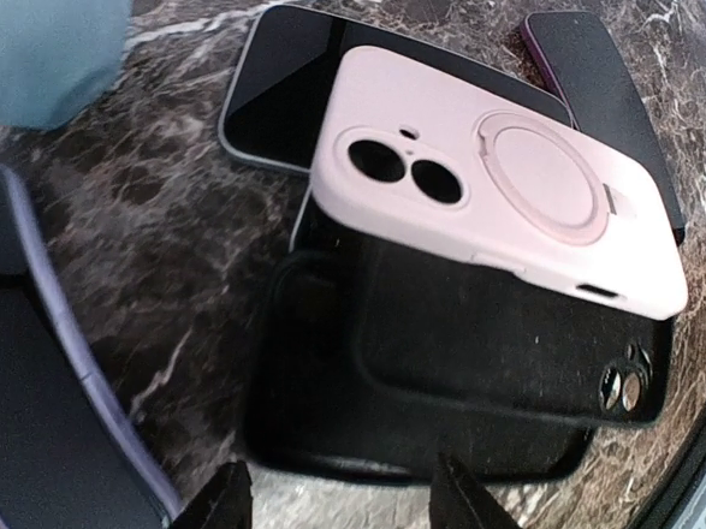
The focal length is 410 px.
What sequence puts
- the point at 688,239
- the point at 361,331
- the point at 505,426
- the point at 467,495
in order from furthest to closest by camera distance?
the point at 688,239 → the point at 505,426 → the point at 361,331 → the point at 467,495

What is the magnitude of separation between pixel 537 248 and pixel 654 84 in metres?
0.215

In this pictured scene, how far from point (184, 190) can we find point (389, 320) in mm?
84

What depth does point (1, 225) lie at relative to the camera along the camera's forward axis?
0.105 metres

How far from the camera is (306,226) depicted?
0.435ft

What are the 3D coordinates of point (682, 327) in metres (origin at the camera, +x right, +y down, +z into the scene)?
(0.200, 0.038, 0.194)

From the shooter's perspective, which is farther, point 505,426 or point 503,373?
point 505,426

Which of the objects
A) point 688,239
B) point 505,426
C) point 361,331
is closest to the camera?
point 361,331

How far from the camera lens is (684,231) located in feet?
0.623

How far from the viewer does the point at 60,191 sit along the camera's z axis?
123 millimetres

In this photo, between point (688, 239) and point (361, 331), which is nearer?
point (361, 331)

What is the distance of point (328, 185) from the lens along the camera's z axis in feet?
0.333

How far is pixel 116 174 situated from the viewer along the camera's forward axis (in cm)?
12.9

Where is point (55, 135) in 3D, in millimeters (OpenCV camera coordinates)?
(-112, -49, 123)

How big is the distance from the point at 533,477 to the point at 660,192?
6.62 inches

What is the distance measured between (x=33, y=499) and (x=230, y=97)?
164mm

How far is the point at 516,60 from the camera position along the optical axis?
0.177 m

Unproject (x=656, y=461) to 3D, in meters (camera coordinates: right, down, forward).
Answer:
(0.183, 0.117, 0.182)

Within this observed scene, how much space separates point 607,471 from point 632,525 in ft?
0.195

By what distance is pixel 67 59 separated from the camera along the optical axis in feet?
0.289

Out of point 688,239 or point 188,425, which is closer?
point 188,425

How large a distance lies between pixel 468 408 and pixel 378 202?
63mm

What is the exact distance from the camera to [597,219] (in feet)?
0.406
